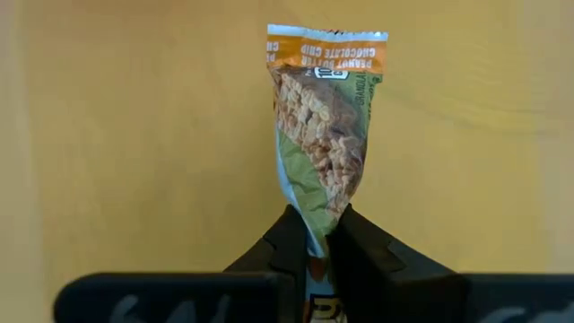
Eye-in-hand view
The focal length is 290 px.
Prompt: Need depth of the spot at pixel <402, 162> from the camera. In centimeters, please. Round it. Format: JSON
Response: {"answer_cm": 13}

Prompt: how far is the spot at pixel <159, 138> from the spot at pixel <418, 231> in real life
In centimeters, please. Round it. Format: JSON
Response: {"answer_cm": 12}

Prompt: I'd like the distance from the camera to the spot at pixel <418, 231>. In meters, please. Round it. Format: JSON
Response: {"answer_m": 0.13}

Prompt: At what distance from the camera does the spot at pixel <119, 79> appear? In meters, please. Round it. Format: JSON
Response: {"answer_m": 0.12}

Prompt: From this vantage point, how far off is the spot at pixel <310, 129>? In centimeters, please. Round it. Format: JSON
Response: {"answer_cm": 8}

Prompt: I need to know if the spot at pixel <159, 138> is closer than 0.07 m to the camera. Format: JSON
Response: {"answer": false}

